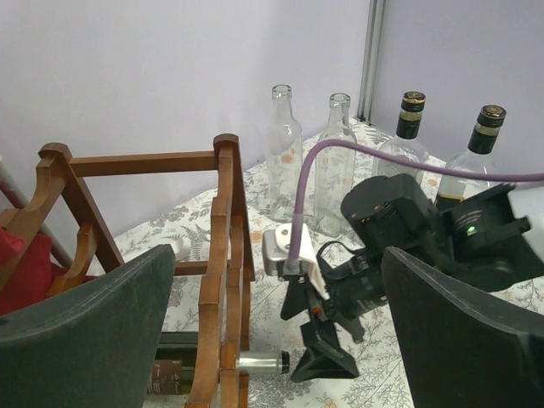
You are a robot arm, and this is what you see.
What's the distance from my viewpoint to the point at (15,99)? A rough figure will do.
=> 20 in.
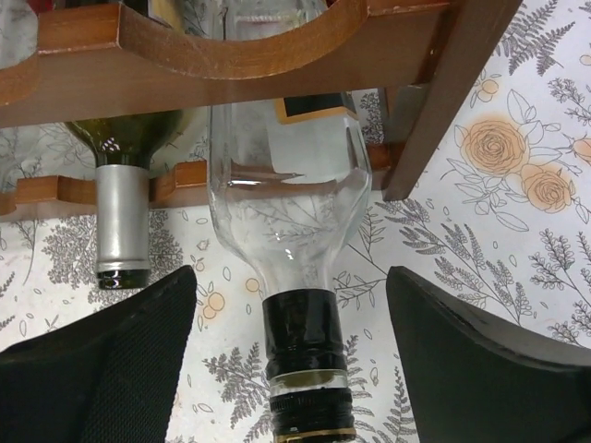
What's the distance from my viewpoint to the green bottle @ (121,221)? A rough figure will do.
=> 9 in.
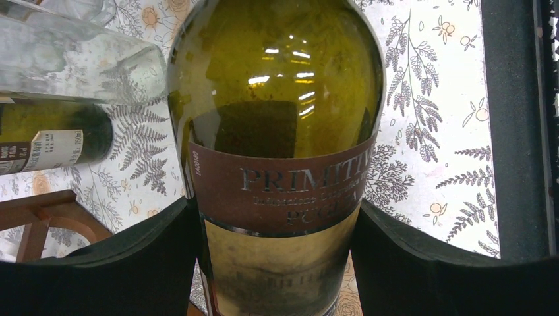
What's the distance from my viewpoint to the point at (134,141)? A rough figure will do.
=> 12 in.
